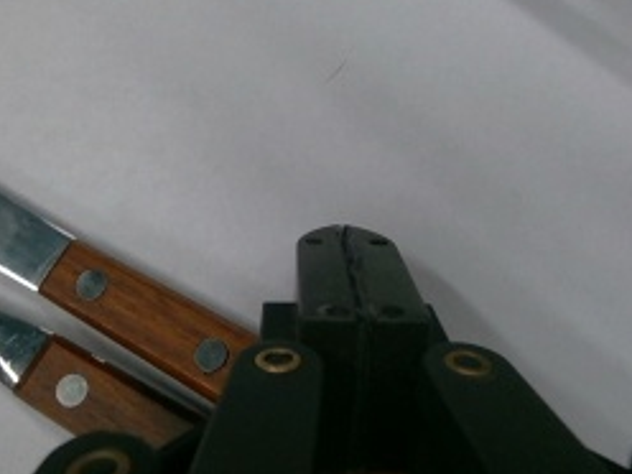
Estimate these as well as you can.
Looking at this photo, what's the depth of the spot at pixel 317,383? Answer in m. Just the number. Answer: 0.066
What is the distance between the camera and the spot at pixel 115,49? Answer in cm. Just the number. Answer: 13.0
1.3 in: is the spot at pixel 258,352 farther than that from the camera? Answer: yes
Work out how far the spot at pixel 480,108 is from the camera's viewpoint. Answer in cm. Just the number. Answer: 13.0
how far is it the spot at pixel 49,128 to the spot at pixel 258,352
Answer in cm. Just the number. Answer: 8.4
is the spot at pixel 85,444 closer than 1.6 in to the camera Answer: no
